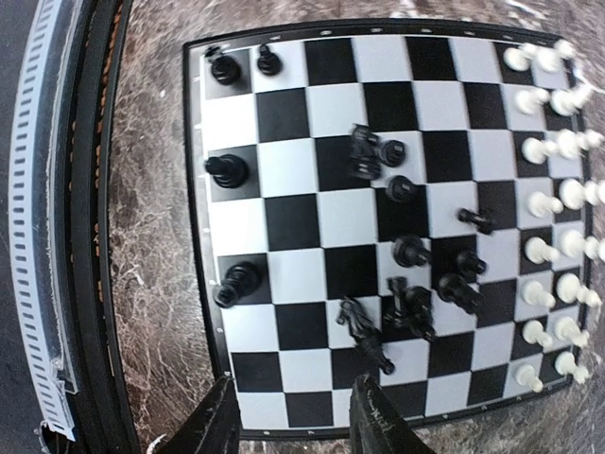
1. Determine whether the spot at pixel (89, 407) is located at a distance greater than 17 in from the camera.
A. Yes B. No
B. No
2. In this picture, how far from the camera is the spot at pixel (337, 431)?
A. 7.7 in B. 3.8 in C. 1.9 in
A. 7.7 in
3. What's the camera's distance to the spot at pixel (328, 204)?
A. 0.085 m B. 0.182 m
B. 0.182 m
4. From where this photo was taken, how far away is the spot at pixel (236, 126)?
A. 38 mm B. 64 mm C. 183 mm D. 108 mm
C. 183 mm
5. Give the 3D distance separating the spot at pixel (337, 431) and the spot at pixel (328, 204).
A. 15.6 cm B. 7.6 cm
A. 15.6 cm
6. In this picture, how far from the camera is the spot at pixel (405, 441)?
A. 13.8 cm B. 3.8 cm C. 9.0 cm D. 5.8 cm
D. 5.8 cm
